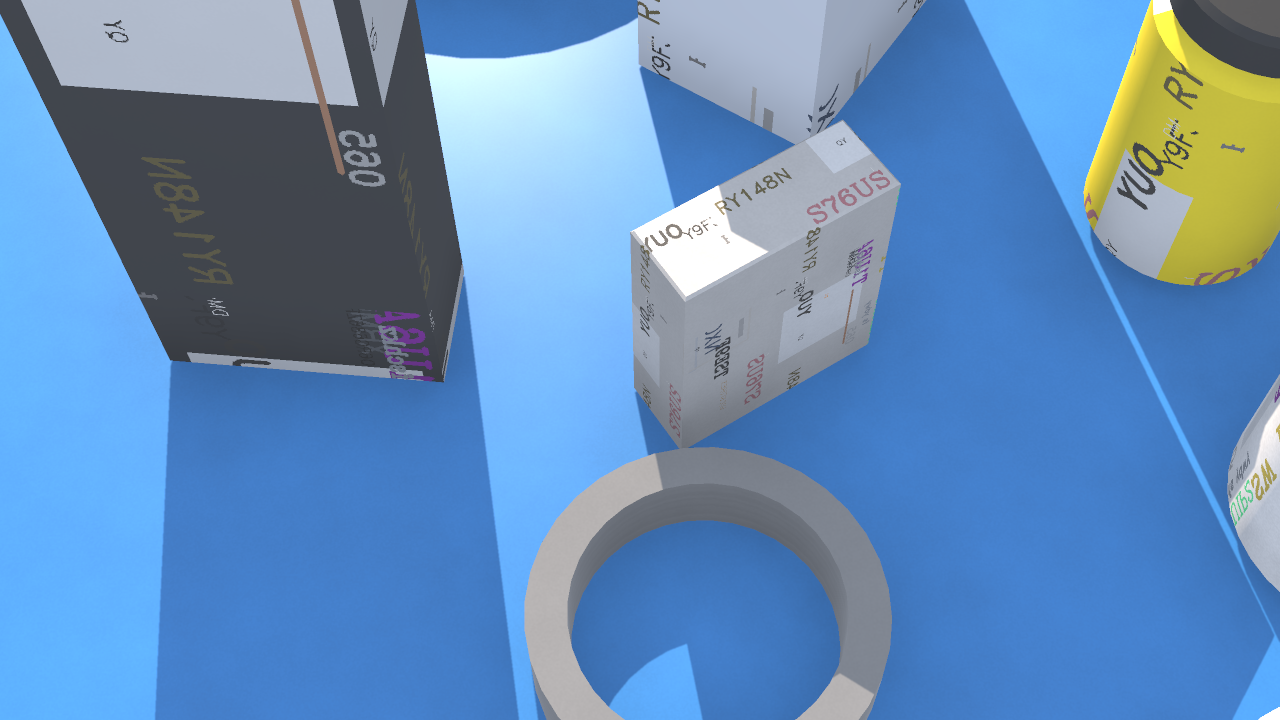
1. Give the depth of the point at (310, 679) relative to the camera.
Approx. 464 millimeters.
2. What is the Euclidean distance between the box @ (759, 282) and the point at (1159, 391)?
Approx. 146 millimeters.
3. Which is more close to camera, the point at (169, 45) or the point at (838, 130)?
The point at (169, 45).
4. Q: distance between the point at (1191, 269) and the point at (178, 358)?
Approx. 316 millimeters.
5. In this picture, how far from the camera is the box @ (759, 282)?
Approx. 443 millimeters.
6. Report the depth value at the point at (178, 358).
Approx. 515 millimeters.
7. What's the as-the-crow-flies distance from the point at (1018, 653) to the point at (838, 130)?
Approx. 155 millimeters.
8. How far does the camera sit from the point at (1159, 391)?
Approx. 509 millimeters.
